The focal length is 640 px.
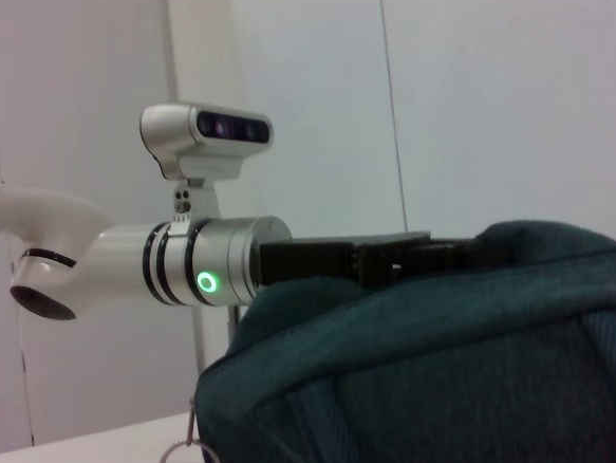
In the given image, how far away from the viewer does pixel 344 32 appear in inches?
31.92

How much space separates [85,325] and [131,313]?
92 mm

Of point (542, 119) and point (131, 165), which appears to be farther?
point (131, 165)

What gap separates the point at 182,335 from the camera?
138.9 centimetres

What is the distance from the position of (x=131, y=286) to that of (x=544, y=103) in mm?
392

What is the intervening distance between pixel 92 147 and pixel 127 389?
0.51m

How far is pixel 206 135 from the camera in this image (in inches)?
14.88

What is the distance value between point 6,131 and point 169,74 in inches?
13.64

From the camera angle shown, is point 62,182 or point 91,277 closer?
point 91,277

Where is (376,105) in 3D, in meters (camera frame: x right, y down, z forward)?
(0.083, -0.152, 0.772)

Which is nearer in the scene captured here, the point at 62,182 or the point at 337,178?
the point at 337,178

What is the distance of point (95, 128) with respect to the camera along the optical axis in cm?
134.6

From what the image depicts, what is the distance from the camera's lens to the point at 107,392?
4.349ft

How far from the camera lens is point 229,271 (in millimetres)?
369

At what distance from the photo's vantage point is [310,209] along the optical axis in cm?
93.2

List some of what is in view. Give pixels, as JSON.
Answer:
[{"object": "bag", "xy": [456, 368]}]

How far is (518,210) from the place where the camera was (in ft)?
2.00

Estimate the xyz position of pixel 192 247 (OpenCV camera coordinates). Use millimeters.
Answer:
(-69, 10, 384)
